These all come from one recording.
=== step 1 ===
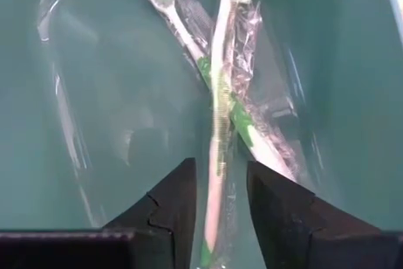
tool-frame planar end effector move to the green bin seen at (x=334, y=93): 6.1 cm to the right / 2.0 cm up.
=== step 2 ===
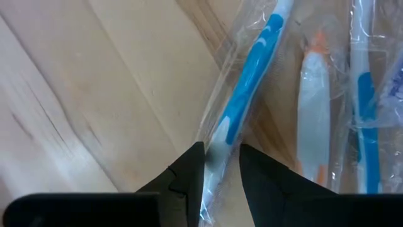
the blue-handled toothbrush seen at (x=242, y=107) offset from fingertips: 0.8 cm to the right / 2.7 cm up / 0.8 cm back.
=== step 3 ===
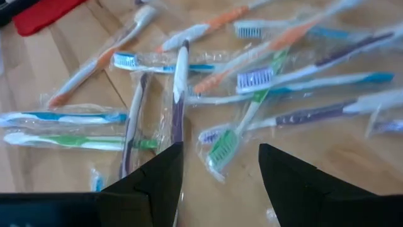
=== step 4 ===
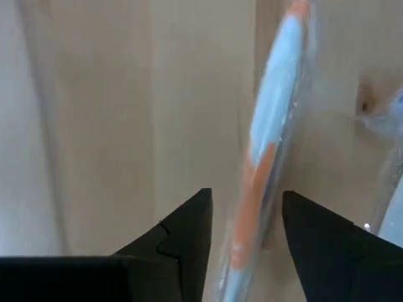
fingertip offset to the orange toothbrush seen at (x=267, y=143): 0.9 cm to the right / 1.9 cm up / 1.6 cm forward.
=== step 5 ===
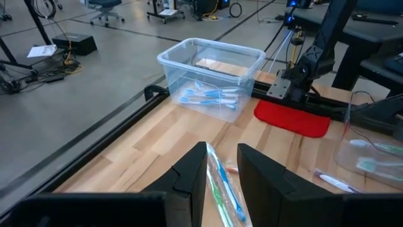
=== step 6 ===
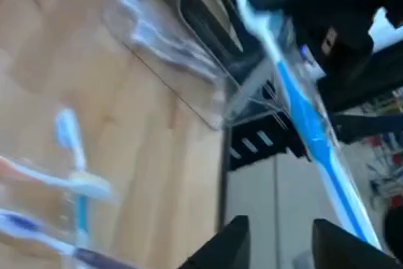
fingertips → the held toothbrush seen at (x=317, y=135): 8.2 cm.
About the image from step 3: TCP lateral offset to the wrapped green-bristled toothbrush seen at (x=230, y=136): 1.0 cm to the right.
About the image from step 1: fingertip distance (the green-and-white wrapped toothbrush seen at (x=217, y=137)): 6.1 cm.
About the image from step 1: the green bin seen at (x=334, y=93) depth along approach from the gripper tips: 4.5 cm.
